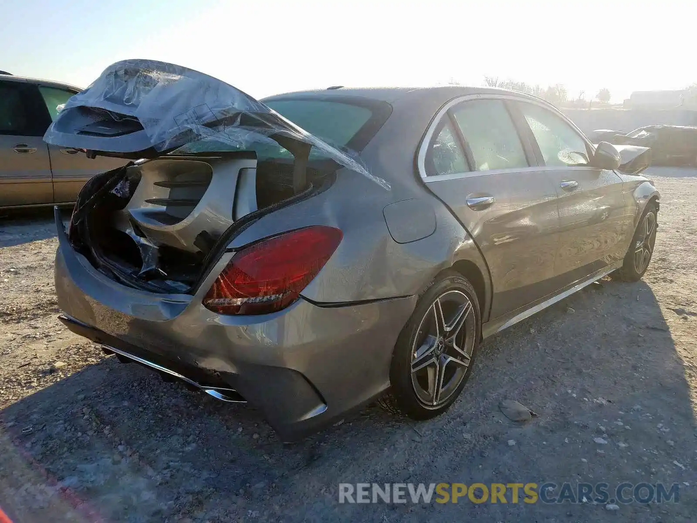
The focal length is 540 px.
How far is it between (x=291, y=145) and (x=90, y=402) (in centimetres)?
166

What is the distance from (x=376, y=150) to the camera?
95.4 inches

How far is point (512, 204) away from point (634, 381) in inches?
49.3

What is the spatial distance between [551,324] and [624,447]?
152cm

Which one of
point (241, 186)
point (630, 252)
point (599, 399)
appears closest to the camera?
point (241, 186)

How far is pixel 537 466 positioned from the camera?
232cm

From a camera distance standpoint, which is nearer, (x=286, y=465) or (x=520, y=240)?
(x=286, y=465)

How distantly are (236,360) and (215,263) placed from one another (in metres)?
0.36

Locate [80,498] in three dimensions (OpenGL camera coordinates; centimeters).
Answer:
(-102, -90, -204)

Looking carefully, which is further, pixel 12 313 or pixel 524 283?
pixel 12 313

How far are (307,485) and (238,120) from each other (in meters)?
1.45

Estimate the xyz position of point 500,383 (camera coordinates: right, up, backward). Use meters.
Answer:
(0.86, -0.68, -3.03)

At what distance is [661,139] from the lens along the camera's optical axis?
60.4 feet

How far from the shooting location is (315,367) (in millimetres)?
1990

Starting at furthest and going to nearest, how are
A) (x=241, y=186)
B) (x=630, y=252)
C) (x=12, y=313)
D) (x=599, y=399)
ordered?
(x=630, y=252) → (x=12, y=313) → (x=599, y=399) → (x=241, y=186)

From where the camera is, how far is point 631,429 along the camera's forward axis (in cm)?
259

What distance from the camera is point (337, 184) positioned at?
85.4 inches

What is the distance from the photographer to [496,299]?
2.94m

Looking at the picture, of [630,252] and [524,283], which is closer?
[524,283]

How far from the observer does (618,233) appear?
4230mm

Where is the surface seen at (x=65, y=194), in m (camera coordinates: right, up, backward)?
(-3.52, 0.84, -6.70)

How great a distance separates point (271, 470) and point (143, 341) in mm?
749

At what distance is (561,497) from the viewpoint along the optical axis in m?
2.16
